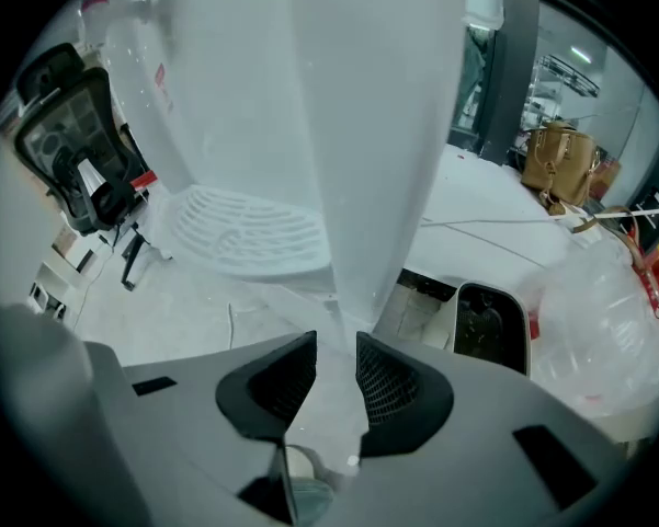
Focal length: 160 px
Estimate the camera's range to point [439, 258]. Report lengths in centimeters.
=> 36.2 centimeters
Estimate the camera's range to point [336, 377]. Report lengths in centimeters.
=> 39.8 centimeters
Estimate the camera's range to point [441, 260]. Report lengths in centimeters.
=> 36.2 centimeters
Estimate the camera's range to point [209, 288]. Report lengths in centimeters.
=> 61.5 centimeters
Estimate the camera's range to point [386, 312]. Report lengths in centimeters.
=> 49.1 centimeters
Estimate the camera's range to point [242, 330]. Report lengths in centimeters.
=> 50.2 centimeters
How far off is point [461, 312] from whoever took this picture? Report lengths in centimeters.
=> 31.4 centimeters
